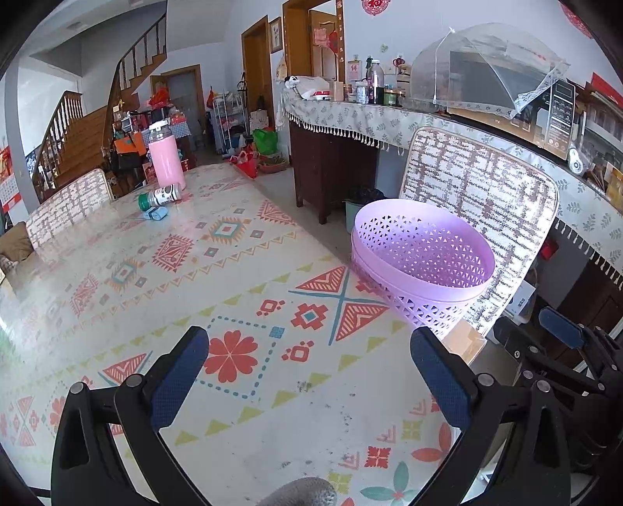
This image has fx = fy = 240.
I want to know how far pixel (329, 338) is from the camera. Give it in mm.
208 mm.
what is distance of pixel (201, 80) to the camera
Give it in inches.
132.7 in.
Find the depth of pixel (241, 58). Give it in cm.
295.3 cm.
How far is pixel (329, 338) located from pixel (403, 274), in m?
0.096 m.
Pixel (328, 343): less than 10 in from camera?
Yes.
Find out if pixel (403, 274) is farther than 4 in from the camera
Yes.
